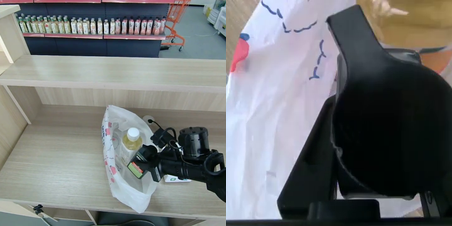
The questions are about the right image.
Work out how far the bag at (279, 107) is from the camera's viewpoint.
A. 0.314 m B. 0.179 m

B.

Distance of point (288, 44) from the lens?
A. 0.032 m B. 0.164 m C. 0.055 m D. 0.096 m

B.

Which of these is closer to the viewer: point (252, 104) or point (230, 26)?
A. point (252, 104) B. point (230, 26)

A.

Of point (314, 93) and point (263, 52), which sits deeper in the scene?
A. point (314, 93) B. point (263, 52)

A.

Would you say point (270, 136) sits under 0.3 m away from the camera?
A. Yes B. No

A.

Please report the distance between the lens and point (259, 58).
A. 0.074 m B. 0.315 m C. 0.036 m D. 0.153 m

D.

